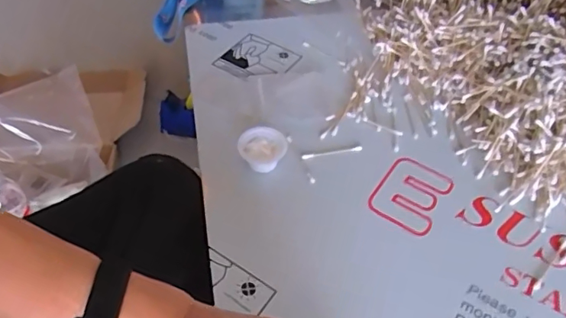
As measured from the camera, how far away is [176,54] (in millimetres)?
1641

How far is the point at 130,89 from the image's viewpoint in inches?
51.24

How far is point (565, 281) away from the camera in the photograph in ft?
1.668

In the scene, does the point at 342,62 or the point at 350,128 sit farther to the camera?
the point at 342,62

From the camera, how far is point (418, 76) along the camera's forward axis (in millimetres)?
676

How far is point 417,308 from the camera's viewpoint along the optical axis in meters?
0.479

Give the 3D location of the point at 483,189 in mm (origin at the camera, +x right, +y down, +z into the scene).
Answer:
(219, 33, 576)

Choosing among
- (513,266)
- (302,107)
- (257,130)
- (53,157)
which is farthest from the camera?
(53,157)

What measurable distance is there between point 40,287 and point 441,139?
474 mm

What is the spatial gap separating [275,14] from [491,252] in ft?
1.522

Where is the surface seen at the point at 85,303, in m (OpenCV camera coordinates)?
(-0.127, 0.092, 0.327)

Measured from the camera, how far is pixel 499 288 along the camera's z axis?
503 mm

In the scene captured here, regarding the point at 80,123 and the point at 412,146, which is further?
the point at 80,123

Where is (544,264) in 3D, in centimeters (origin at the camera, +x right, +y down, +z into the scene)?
(25.8, 10.4, 52.1)

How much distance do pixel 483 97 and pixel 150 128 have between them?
74.5 centimetres

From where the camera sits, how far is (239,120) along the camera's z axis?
62.1 cm

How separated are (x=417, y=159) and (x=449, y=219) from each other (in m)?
0.085

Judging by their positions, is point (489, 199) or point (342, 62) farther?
point (342, 62)

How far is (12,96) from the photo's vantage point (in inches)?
43.16

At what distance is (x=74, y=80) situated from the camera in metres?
1.160

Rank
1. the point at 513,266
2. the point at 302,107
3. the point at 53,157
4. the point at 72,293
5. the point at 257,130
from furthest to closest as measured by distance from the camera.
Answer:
the point at 53,157
the point at 302,107
the point at 257,130
the point at 513,266
the point at 72,293

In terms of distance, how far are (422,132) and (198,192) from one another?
0.920ft

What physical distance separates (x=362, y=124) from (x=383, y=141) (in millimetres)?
34
